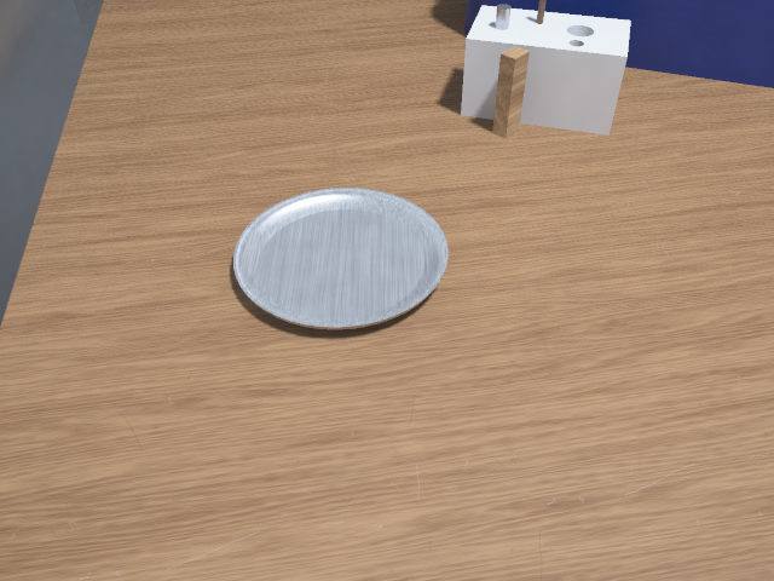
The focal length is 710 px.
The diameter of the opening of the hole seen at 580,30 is 2.4 cm.
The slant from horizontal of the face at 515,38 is 2°.
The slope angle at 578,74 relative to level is 90°.
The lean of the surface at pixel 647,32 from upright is 0°.
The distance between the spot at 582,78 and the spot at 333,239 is 27.1 cm.
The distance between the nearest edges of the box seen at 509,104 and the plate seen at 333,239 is 14.4 cm.
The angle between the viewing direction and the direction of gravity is 47°.
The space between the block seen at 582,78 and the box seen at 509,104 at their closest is 0.5 cm.
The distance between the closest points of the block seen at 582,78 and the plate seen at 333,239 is 15.9 cm.
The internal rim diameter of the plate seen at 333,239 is 15.2 cm.
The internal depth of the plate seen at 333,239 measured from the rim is 0.9 cm.
